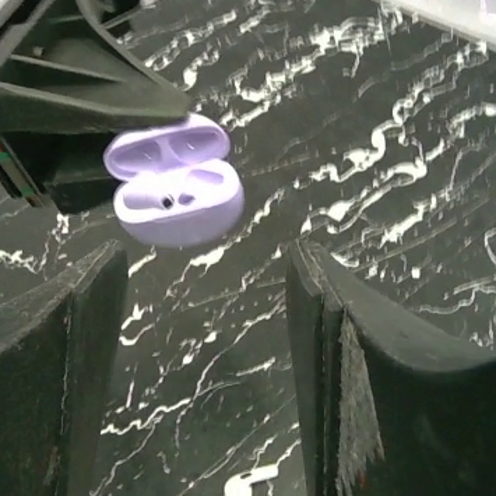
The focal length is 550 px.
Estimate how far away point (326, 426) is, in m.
0.094
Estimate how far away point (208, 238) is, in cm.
21.4
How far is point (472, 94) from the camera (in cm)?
50.7
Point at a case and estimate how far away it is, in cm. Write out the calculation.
Pixel: (180, 196)
Opposite edges: (113, 202), (233, 169)
Span in the image = √((233 − 113)² + (202 − 169)²) = 124 px
Actual span ≈ 4.7 cm
Depth = focal length × actual span ÷ span in the image = 550 × 4.7 ÷ 124 = 20.8 cm
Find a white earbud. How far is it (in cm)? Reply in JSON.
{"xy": [239, 486], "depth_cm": 32.0}
